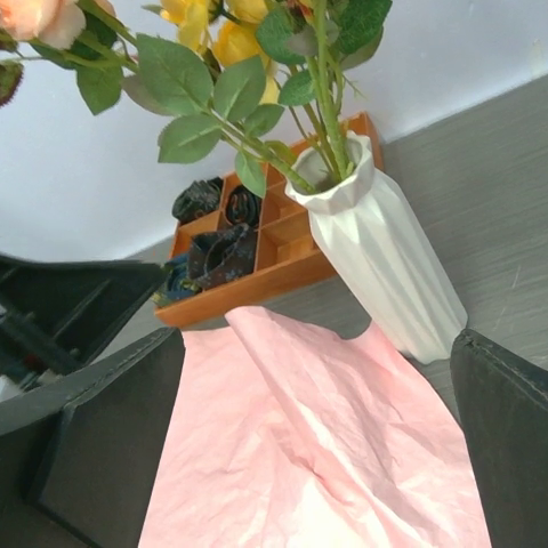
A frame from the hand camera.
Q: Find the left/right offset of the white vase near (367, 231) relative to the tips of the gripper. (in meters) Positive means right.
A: +0.036
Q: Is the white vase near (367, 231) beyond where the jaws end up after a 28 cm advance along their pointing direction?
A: No.
